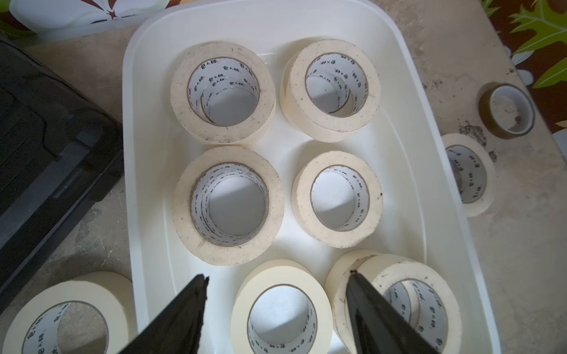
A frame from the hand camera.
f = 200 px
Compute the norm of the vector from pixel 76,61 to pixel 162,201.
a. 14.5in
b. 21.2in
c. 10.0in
c.
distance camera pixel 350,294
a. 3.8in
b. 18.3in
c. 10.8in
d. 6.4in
a.
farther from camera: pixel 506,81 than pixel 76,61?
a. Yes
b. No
a.
